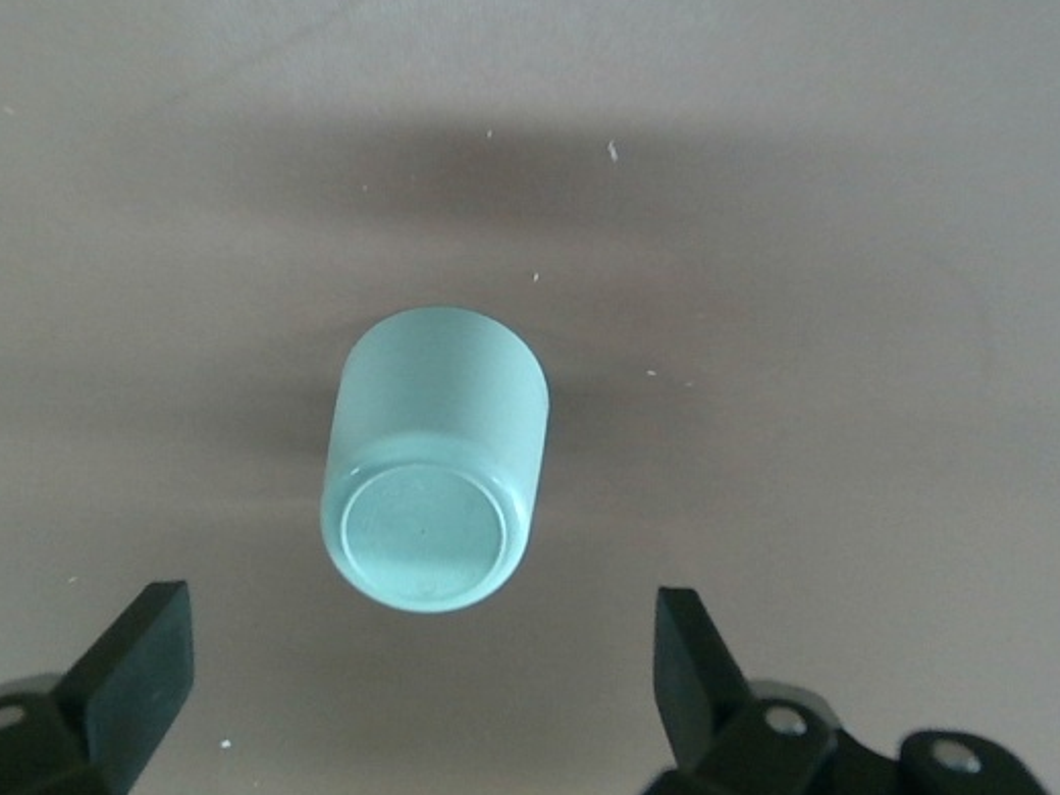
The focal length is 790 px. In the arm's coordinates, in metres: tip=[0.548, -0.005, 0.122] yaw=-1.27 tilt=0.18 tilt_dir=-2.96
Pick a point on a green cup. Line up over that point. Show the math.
Green cup: pixel (435, 461)
Going straight down, the gripper lands at: (444, 497)
Error right in the image ≈ -0.002 m
Error up in the image ≈ 0.011 m
Image right, in the arm's axes = (cos(yaw), sin(yaw)) = (cos(-1.27), sin(-1.27)) = (0.296, -0.955)
Image up, in the arm's axes = (-sin(yaw), cos(yaw)) = (0.955, 0.296)
Move = error right × image right + error up × image up = -0.002 × (0.296, -0.955) + 0.011 × (0.955, 0.296) = (0.010, 0.005) m
New position = tip + move = (0.548, -0.005) + (0.010, 0.005) = (0.558, 0.000) m
Length of the move = √(0.010² + 0.005²) = 0.011 m
Lined up before moving (within 0.02 m)? 0.011 < 0.02, so yes
